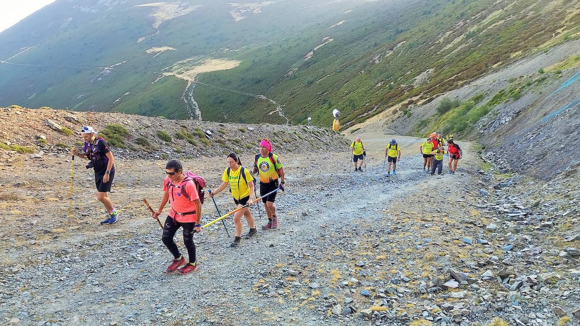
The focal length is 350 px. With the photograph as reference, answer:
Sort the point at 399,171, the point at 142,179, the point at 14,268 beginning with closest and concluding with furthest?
1. the point at 14,268
2. the point at 142,179
3. the point at 399,171

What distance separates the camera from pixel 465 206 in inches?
443

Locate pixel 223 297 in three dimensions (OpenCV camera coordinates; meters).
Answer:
(-1.17, 2.35, 6.04)

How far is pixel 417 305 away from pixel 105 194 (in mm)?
7823

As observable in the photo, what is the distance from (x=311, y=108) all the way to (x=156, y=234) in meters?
66.8

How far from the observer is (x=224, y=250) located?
26.5 ft

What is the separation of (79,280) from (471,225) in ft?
30.6

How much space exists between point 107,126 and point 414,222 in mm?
16439

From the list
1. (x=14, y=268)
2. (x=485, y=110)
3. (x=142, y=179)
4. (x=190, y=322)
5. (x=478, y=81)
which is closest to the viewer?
(x=190, y=322)

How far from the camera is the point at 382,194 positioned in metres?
13.6

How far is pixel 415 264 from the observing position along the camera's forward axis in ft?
23.7

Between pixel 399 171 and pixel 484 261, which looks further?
pixel 399 171

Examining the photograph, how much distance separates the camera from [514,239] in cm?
825

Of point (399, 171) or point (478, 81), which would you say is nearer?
point (399, 171)

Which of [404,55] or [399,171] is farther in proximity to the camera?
[404,55]

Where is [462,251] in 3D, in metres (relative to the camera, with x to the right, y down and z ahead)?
(3.82, 1.96, 7.68)

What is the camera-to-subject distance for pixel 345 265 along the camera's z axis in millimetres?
7362

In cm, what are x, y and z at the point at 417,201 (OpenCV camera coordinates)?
(438, 132, 1189)

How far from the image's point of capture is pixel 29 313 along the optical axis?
531cm

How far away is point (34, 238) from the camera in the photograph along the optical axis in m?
8.03

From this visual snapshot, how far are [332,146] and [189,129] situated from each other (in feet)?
46.2

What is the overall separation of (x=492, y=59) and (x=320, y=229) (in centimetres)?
4964

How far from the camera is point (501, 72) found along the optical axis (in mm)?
40247
